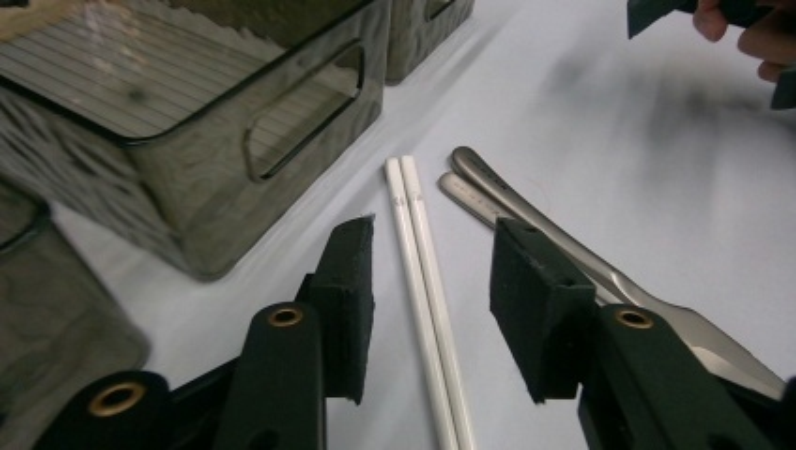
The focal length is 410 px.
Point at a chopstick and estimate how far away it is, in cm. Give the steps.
Pixel: (423, 278)
Opposite edges: (413, 307), (444, 300)
Size in pixels = √((444 − 413)² + (307 − 300)²) = 32 px
True size ≈ 1.4 cm
Distance = focal length × true size / size in pixels = 410 × 1.4 / 32 = 17.9 cm
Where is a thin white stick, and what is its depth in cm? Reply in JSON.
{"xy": [423, 325], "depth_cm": 16.9}
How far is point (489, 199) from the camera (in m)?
0.213
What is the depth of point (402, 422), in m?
0.145
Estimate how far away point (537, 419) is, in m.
0.150
